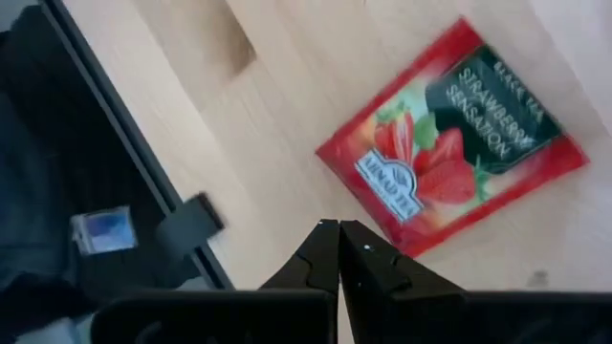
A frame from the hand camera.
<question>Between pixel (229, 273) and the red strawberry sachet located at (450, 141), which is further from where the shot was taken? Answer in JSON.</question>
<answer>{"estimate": "pixel (229, 273)"}</answer>
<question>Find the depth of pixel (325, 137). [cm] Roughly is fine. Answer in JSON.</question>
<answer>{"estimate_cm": 15}</answer>
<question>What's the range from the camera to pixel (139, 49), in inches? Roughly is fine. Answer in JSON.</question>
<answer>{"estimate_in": 7}</answer>
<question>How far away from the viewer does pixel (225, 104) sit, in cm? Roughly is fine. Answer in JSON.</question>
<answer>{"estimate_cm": 16}</answer>
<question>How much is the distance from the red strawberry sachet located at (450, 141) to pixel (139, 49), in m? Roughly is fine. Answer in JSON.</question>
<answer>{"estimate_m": 0.17}</answer>
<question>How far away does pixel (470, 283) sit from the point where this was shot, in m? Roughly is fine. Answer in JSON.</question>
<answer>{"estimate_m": 0.14}</answer>
